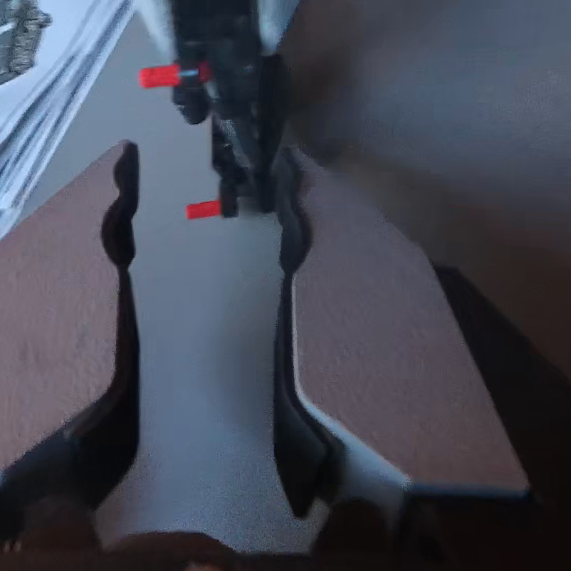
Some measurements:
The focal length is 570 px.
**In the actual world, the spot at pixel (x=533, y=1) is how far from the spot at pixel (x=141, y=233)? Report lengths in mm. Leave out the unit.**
137

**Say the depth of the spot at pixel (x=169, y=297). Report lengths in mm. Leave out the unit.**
176

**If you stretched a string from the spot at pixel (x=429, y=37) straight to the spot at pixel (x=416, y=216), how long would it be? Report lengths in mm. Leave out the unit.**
58

